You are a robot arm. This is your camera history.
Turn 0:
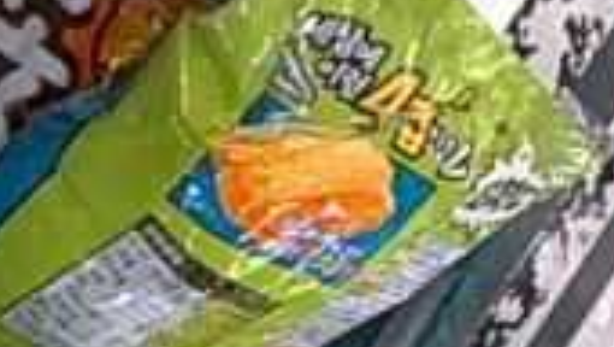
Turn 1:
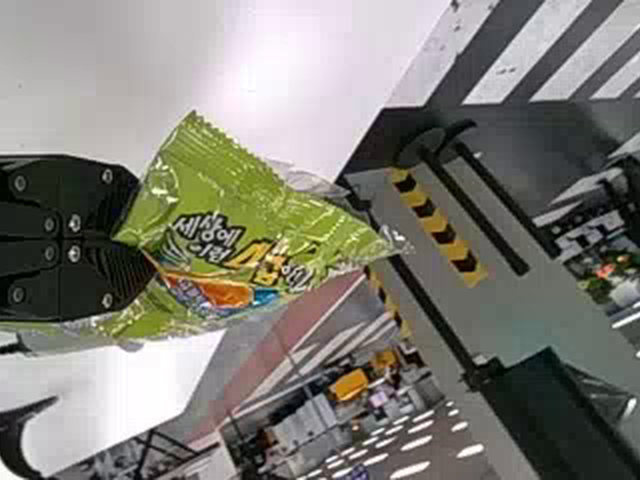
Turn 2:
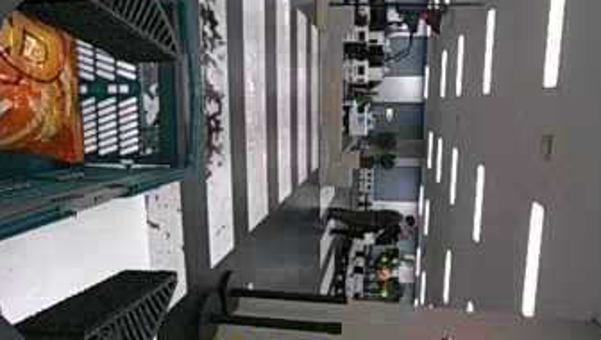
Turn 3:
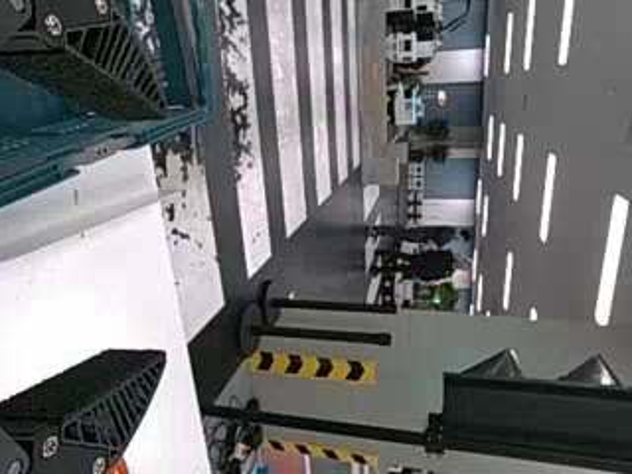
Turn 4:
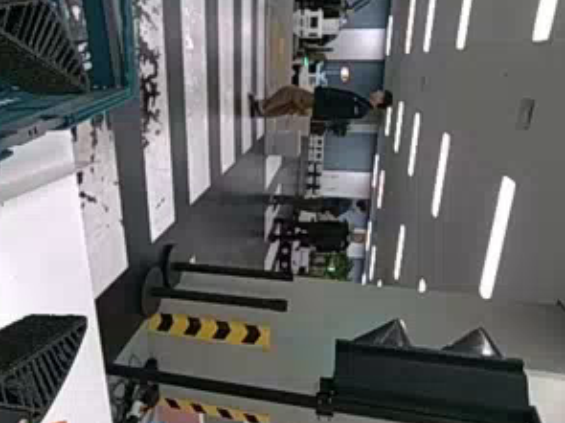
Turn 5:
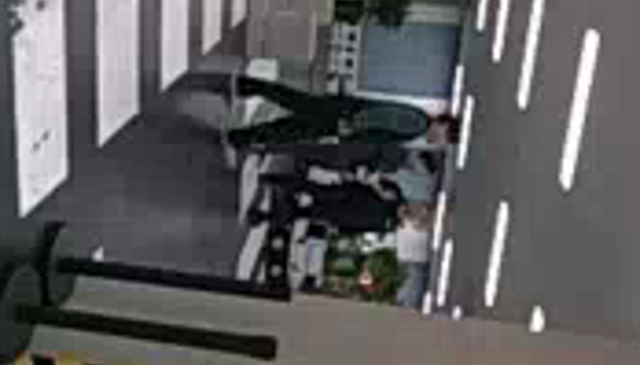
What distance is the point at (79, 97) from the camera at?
115.1 in

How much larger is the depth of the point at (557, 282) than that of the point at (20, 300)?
157.3 in

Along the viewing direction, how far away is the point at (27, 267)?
100.3 in

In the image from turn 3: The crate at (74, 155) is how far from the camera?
10.5 in

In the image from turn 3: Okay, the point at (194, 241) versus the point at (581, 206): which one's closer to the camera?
the point at (194, 241)

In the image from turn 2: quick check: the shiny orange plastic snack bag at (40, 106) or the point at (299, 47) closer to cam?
the shiny orange plastic snack bag at (40, 106)

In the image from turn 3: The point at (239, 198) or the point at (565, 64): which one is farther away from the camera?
the point at (565, 64)

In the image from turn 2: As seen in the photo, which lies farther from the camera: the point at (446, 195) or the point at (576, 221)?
the point at (446, 195)

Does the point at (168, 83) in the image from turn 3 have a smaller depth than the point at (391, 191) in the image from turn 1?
yes

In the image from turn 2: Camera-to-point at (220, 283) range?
108.9 in

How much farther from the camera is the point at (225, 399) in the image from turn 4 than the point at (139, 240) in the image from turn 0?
97.8 in

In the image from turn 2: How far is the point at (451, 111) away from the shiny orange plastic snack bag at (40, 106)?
364.6 in

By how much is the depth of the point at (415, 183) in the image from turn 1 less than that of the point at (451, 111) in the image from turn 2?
244.5 in

